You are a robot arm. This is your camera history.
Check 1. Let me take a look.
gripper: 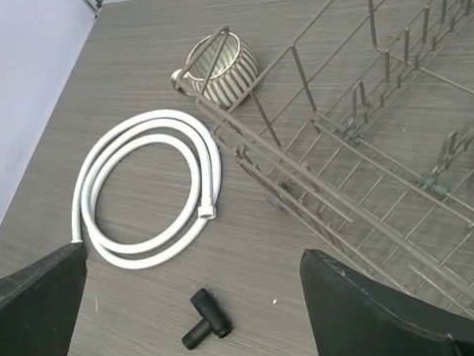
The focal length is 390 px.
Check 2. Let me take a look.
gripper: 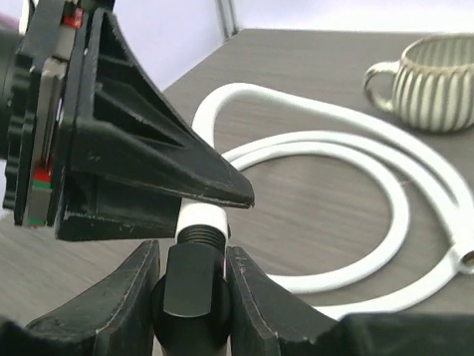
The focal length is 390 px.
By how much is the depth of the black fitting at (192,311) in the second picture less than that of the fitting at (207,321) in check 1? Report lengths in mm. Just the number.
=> 369
